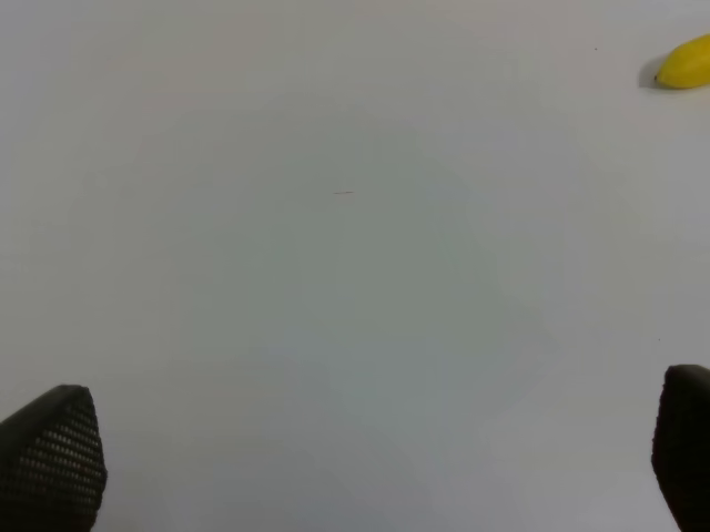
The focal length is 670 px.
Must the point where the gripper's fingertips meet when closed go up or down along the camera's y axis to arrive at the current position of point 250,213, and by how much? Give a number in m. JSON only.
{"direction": "up", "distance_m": 0.064}

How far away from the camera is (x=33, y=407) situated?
0.352 ft

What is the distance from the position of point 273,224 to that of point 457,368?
0.500ft

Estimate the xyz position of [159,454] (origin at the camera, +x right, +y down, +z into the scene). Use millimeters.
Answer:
(-105, 99, 361)

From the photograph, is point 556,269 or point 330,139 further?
point 330,139

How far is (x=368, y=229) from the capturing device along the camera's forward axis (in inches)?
17.50

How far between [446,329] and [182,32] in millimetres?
329

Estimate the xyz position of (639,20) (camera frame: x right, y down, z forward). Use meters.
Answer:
(0.234, -0.206, 0.569)

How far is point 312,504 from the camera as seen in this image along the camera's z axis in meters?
0.35

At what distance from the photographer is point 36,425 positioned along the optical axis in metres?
0.10

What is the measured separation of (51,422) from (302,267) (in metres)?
0.33

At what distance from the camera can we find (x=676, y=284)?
16.82 inches

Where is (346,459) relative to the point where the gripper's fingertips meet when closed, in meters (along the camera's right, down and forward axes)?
(-0.010, 0.075, 0.242)

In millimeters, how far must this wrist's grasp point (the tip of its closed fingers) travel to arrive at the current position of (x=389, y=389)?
268

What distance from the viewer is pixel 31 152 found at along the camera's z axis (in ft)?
1.55

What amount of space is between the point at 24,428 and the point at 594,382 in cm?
34.6

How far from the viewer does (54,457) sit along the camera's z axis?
104 millimetres

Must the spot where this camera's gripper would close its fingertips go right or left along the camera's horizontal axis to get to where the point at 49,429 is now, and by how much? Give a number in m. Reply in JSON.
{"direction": "left", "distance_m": 0.050}

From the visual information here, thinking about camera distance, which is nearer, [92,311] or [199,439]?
[199,439]

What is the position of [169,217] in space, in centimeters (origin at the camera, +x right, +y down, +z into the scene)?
(-12.4, -3.3, 44.6)

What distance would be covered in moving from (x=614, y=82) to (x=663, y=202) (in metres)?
0.12

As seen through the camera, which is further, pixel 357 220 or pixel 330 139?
pixel 330 139

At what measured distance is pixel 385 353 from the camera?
0.40 meters

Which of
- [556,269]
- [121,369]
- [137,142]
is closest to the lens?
[121,369]

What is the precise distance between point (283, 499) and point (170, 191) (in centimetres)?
22.1

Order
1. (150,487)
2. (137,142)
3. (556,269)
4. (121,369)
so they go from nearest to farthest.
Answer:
(150,487), (121,369), (556,269), (137,142)

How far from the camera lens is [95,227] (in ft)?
1.44
